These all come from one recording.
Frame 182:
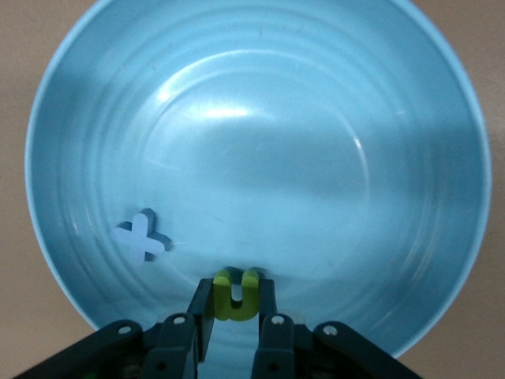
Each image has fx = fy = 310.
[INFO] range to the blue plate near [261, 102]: 142 mm
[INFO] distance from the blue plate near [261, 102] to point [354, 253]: 87 mm
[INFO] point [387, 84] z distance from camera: 130 mm
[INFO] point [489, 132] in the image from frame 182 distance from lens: 140 mm
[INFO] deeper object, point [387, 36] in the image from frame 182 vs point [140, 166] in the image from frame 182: Point [140, 166] in the image from frame 182
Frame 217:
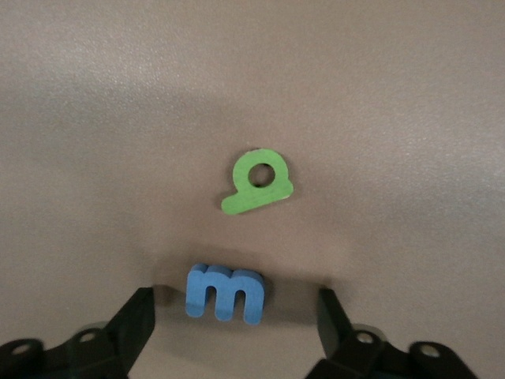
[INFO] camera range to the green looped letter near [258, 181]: 139 mm
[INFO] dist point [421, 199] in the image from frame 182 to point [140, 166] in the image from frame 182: 135 mm
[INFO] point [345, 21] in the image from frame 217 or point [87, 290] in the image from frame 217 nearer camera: Point [345, 21] in the image from frame 217
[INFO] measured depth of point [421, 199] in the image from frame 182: 139 mm
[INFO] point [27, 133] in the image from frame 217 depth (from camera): 140 mm
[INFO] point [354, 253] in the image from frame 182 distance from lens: 154 mm
